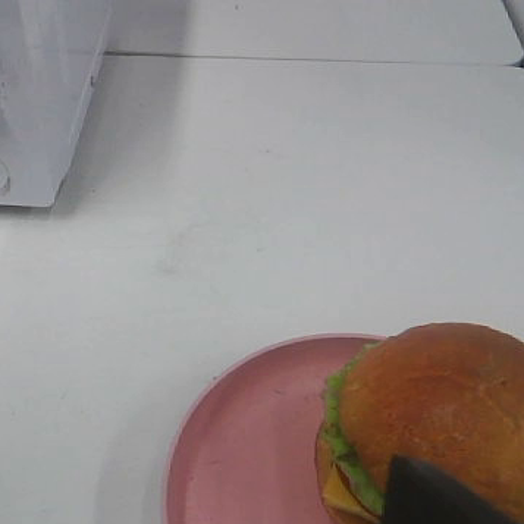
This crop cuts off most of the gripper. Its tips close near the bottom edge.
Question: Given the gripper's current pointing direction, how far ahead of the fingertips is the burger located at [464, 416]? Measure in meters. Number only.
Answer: 0.162

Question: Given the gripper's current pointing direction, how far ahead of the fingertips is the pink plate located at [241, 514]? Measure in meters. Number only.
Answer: 0.220

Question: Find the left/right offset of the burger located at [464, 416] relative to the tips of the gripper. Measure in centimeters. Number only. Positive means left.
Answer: -12.1

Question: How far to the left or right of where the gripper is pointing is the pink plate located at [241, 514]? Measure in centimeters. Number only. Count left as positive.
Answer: -3.9

